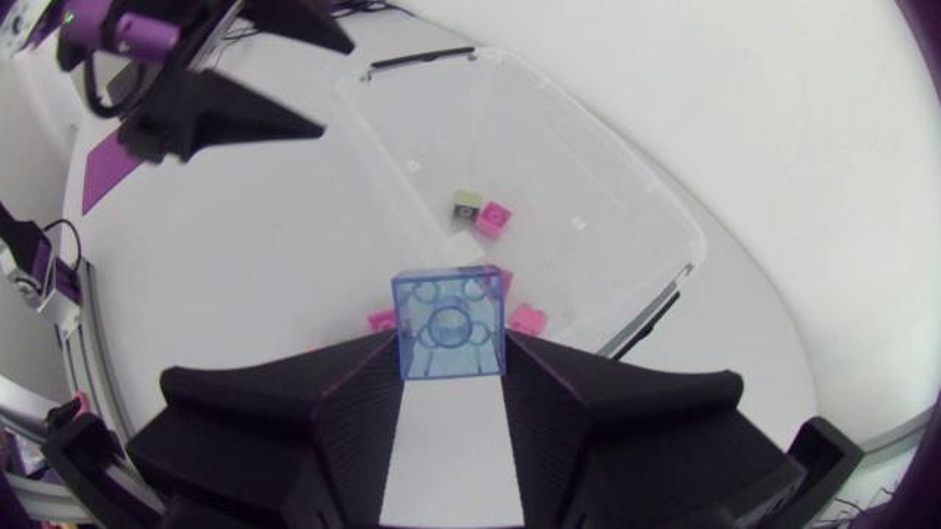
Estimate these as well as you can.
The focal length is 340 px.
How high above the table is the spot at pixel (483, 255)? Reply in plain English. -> It's 0.0 cm up.
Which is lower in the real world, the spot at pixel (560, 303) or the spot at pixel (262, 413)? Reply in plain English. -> The spot at pixel (560, 303) is lower.
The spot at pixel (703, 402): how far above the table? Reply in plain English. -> It's 28.4 cm up.
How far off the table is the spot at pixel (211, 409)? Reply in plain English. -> Its height is 27.5 cm.
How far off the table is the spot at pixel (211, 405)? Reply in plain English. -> It's 27.6 cm up.
